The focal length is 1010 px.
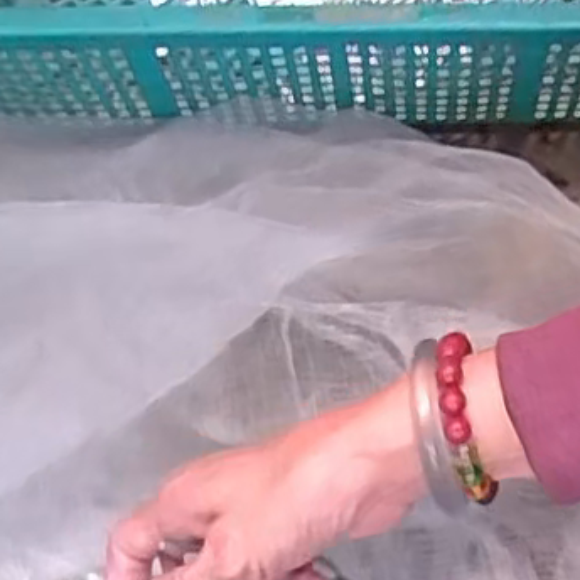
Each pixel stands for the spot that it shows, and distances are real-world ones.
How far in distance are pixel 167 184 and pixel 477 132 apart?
179mm

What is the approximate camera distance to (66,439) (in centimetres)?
46.0

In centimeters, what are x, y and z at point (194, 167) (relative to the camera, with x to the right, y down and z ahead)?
(-4.8, -6.3, 52.5)

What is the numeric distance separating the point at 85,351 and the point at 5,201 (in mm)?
100

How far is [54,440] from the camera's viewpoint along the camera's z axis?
45.9cm

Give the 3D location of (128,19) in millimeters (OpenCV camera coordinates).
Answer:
(-74, -126, 473)

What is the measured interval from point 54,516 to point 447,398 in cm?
22.3

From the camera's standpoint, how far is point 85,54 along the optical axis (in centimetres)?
50.2

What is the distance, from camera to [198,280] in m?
0.47

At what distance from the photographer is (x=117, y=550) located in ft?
1.39

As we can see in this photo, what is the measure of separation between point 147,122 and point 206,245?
127 millimetres

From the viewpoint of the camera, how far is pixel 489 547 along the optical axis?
1.443 ft

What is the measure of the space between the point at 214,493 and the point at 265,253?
11.3 centimetres

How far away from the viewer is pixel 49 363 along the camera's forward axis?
475 millimetres

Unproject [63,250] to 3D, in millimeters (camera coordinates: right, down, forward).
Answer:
(-108, -21, 512)

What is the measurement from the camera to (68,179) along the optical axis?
1.728 ft

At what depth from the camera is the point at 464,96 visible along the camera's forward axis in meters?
0.55

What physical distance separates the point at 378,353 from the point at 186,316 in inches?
3.48
